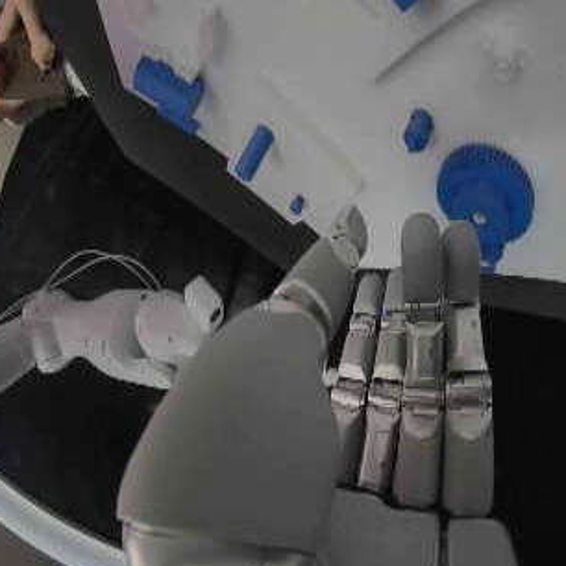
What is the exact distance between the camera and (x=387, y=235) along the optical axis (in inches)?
9.68

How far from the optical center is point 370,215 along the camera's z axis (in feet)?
0.765

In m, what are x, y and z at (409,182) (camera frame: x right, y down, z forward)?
(0.090, -0.062, 0.166)

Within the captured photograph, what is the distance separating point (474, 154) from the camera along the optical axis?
106 millimetres

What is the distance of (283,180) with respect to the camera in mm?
248

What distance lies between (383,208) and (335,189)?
0.045 metres

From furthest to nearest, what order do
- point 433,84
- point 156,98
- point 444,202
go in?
point 156,98, point 444,202, point 433,84

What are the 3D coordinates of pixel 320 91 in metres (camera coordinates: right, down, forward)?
(0.022, -0.100, 0.146)

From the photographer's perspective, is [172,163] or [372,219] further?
[172,163]

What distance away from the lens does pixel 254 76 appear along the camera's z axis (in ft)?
0.539

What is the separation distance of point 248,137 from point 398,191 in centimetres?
13.4

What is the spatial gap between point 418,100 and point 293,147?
4.14 inches

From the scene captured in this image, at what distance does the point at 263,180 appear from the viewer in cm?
27.0

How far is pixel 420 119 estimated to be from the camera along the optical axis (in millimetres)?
116

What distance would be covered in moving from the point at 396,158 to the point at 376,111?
0.033 m

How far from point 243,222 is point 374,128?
416 mm

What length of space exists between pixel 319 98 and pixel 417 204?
98 millimetres

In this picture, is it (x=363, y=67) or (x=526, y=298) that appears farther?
(x=526, y=298)

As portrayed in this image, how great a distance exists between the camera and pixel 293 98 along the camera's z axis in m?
0.165

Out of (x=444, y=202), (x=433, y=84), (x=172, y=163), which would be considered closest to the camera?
(x=433, y=84)

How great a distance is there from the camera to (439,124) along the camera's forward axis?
0.114m

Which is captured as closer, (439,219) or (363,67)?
(363,67)

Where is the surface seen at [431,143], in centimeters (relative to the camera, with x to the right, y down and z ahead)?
(8.6, -7.1, 12.8)
